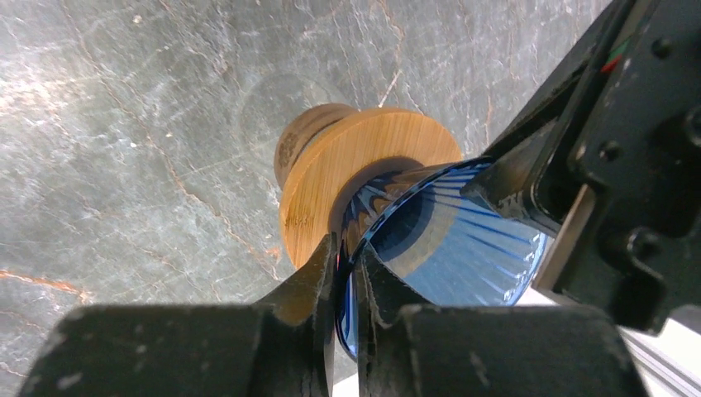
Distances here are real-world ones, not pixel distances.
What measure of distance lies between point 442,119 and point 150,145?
10.24 inches

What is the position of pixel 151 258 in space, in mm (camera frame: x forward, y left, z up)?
(288, 160, -48)

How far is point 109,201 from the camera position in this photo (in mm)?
254

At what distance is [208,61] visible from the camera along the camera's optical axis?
24.1 centimetres

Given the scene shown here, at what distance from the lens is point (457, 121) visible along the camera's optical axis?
0.366 metres

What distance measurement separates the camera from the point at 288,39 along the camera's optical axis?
0.257m

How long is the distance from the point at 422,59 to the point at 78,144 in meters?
0.270

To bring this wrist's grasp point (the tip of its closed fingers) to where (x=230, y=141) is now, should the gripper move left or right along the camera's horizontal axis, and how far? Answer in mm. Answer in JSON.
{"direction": "left", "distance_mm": 89}

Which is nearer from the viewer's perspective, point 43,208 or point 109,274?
point 43,208

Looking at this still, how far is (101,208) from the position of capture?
0.254m

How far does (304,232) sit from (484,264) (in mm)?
82

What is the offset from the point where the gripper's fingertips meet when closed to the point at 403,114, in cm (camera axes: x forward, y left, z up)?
(0.5, -2.5, 5.4)

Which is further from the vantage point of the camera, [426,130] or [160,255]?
[160,255]

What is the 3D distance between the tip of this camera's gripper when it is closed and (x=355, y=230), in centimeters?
2.2

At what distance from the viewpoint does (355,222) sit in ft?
0.446

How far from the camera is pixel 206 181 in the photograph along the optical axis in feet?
0.916

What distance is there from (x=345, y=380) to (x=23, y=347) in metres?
0.364

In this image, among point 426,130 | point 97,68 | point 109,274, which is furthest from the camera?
point 109,274

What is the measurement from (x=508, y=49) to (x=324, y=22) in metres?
0.199

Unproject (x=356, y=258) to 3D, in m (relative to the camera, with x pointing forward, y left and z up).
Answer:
(0.120, -0.003, -0.020)

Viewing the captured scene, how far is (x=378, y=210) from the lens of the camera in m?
0.122

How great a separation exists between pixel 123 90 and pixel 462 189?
218mm

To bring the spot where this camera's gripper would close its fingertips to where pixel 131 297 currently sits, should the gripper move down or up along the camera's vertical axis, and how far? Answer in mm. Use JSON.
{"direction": "down", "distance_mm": 65}

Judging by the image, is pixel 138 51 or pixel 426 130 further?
pixel 138 51

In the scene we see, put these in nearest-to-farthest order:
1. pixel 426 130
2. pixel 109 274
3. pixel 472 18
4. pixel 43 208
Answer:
pixel 426 130 → pixel 43 208 → pixel 109 274 → pixel 472 18

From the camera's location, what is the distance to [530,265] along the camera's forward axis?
0.147m

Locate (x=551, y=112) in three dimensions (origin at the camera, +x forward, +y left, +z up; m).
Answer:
(0.099, -0.057, 0.024)
